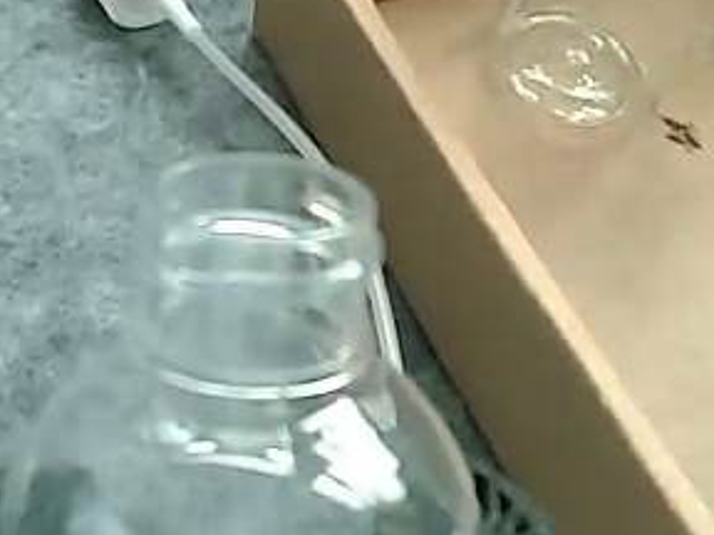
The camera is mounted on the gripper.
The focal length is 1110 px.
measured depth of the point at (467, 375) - 0.203 meters.
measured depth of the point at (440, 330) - 0.206 meters.
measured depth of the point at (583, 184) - 0.249 meters.
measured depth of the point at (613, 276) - 0.238 meters.
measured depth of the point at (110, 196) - 0.220 meters.
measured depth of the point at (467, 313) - 0.196 meters.
